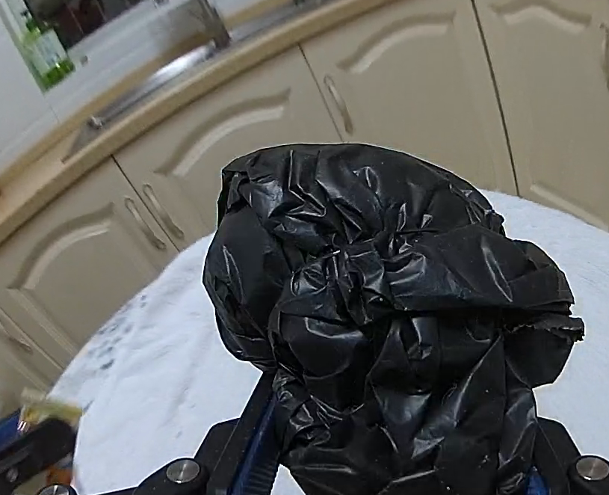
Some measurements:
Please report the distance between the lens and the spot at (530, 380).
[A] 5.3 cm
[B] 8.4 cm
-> B
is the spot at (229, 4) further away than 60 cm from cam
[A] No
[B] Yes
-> B
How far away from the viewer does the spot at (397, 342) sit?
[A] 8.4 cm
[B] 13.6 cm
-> A
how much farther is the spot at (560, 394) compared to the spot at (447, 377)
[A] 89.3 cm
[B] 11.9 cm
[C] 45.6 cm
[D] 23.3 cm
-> B
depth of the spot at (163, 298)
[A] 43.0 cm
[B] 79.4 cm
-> A
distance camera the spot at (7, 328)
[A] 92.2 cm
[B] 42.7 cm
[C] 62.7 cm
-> A
